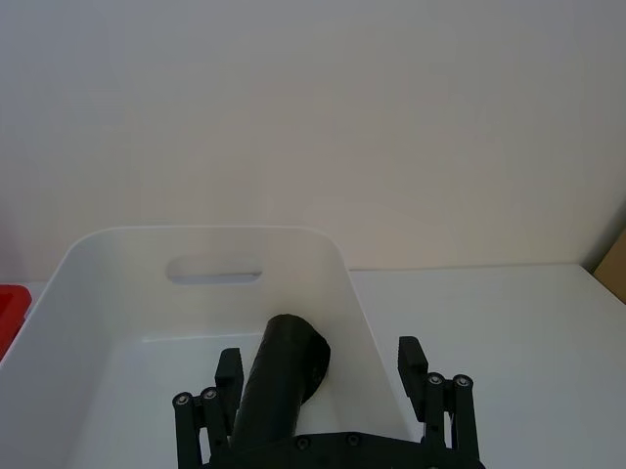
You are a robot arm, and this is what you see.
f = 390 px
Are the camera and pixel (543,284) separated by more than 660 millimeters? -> no
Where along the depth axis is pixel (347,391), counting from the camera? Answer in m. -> 0.282 meters from the camera.
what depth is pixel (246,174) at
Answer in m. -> 0.371 meters from the camera.
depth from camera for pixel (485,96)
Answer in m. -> The depth is 0.361 meters.
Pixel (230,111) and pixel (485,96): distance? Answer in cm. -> It's about 23.8 centimeters.
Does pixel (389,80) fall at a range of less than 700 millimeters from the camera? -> yes
